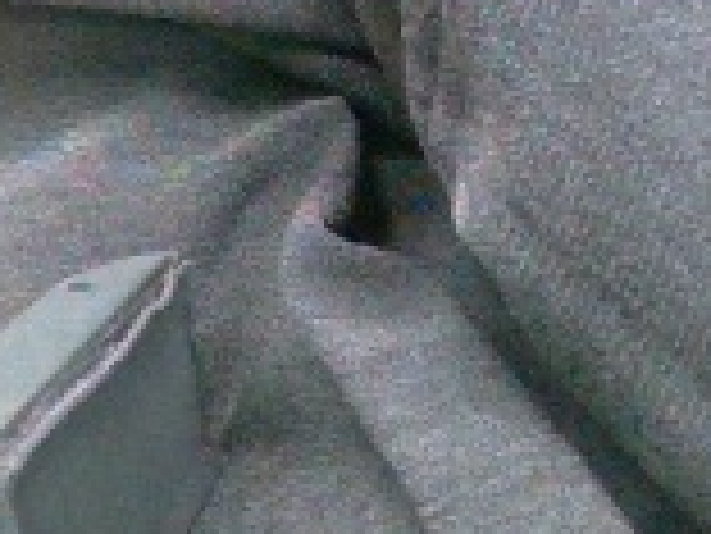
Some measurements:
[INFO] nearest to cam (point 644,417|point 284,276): point 644,417
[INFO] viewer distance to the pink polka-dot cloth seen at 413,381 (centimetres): No pink polka-dot cloth visible
